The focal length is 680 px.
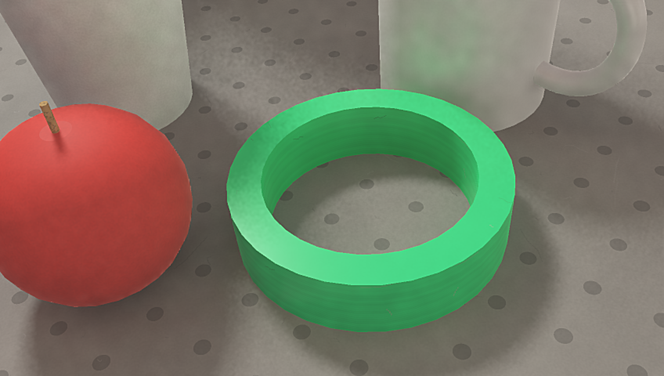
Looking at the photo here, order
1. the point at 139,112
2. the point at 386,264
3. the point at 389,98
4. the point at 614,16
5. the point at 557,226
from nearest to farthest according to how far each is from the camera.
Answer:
1. the point at 386,264
2. the point at 557,226
3. the point at 389,98
4. the point at 139,112
5. the point at 614,16

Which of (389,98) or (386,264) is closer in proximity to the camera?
(386,264)

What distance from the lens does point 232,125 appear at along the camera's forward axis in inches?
11.86

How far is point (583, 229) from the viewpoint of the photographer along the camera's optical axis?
0.242 meters

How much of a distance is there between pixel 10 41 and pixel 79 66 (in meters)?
0.134

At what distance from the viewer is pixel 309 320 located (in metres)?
0.221

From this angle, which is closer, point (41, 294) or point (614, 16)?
point (41, 294)

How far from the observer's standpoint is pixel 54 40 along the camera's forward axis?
0.257m

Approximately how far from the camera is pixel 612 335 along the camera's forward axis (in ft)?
0.688

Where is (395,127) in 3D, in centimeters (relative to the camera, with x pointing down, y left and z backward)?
(-2.4, -2.5, -26.9)

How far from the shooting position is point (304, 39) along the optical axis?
1.148 feet

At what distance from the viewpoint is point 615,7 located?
0.775ft

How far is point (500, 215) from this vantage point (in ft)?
0.713

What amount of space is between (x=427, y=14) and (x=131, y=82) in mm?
123

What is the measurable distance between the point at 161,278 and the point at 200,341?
0.032m

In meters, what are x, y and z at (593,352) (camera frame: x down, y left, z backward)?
(0.050, -0.080, -0.206)

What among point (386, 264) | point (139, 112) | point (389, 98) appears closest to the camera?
point (386, 264)

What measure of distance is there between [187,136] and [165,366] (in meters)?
0.116

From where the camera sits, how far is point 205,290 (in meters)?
0.234

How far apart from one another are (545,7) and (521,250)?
9.3cm

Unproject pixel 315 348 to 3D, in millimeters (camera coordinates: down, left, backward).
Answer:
(51, 5, -214)

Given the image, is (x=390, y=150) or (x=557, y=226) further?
(x=390, y=150)

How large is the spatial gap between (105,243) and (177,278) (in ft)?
0.154
